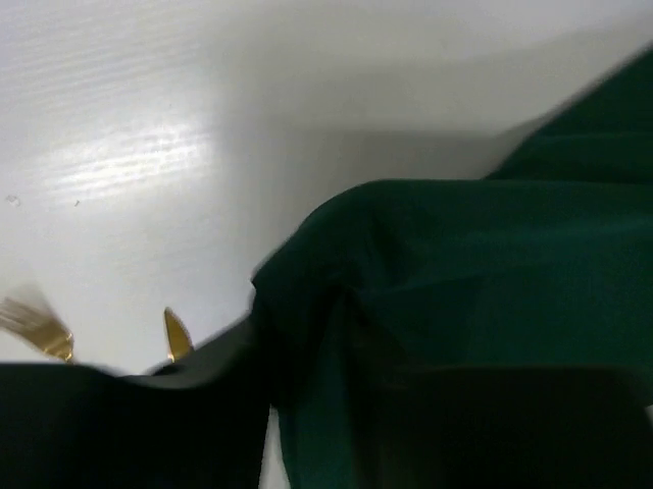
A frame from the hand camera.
Work out whether the spot at pixel x=395, y=325 or the spot at pixel x=319, y=22 is the more distant one. Return JSON. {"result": "spot at pixel x=395, y=325"}
Work out whether the spot at pixel x=199, y=79 or the spot at pixel x=432, y=133 is the more distant one. Return JSON. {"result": "spot at pixel x=432, y=133"}
Depth estimate for the spot at pixel x=348, y=49, please. I need it in cm. A rough figure will do. Return JSON. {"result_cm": 23}
Camera distance of the spot at pixel x=449, y=132 in cm? A rough figure will do. Return JSON. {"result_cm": 26}
What distance separates the spot at pixel x=359, y=156 from the camera in cm? A rough figure will do. Return JSON. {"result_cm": 26}
